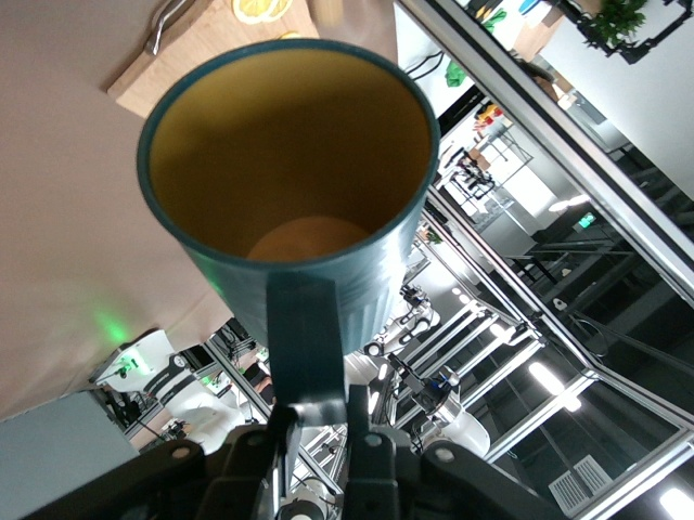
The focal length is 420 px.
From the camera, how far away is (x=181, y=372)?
117.0cm

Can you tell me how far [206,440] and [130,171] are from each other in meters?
0.859

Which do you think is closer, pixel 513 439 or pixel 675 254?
pixel 675 254

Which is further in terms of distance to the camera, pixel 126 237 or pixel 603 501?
pixel 603 501

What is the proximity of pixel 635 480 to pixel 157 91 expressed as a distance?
52.39 inches

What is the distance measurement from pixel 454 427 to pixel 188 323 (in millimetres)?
905

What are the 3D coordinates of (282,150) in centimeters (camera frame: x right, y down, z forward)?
(-2.4, -4.1, 15.1)

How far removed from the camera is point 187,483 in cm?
10.6

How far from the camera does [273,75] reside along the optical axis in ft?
0.417

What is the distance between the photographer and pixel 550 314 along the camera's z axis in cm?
166.2

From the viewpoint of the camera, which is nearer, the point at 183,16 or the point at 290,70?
the point at 290,70

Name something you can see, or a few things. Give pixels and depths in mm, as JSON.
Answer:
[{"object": "cup", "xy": [291, 206], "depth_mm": 174}]

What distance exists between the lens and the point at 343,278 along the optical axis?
101 millimetres

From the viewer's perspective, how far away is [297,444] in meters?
0.153

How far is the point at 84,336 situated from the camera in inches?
34.62

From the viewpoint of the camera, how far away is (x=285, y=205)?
0.172 meters

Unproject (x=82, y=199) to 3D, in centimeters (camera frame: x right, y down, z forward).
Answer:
(-35.0, -8.5, 54.5)

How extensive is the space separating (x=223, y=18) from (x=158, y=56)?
83mm
